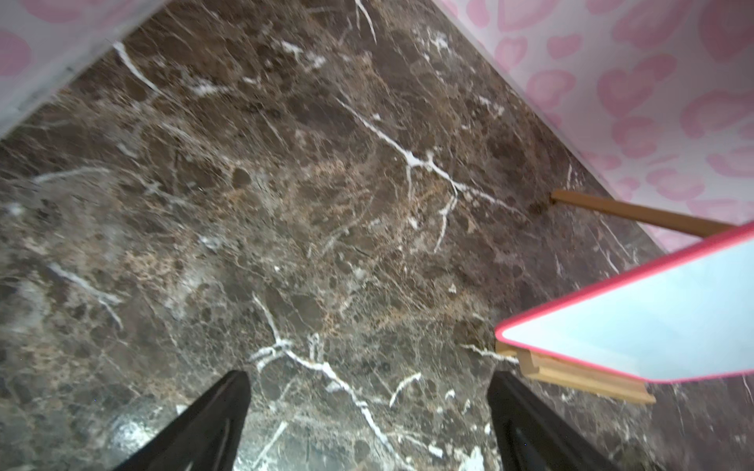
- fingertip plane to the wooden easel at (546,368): 10.6 cm.
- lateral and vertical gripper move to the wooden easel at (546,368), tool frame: Right by 16.8 cm; down by 13.0 cm.
